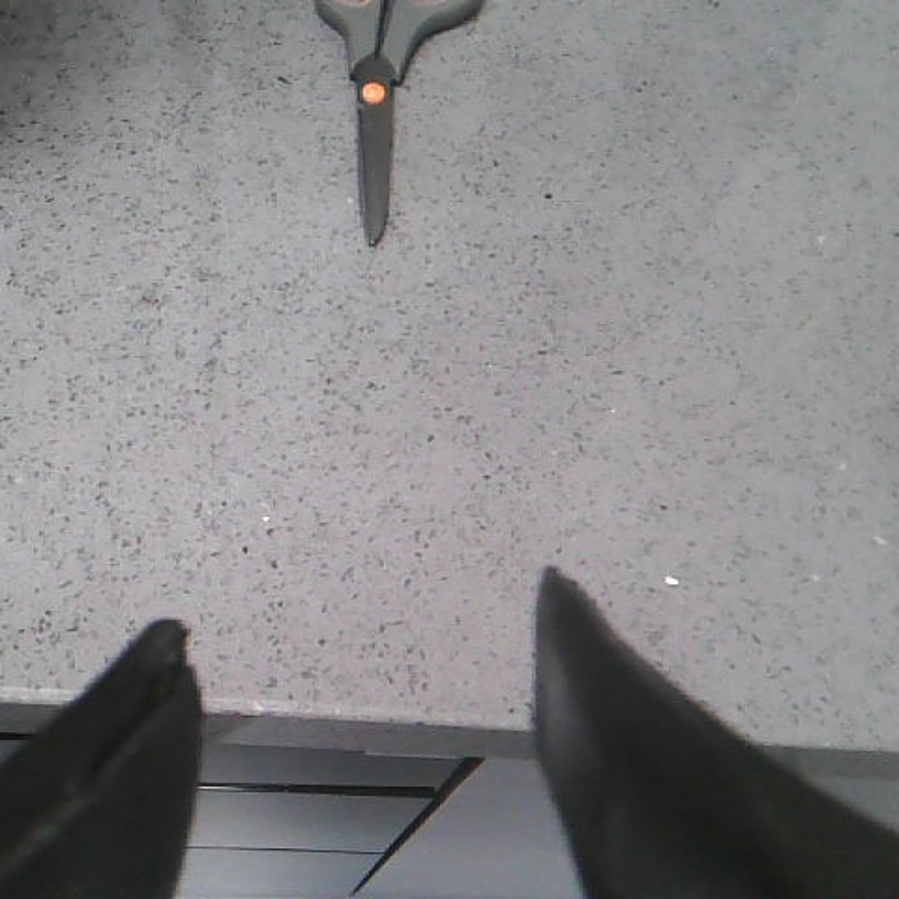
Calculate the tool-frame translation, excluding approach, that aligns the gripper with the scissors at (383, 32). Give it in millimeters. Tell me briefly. Shift 7 millimetres to the right and 91 millimetres up.
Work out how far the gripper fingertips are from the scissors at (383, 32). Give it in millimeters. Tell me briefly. That's about 365 millimetres.
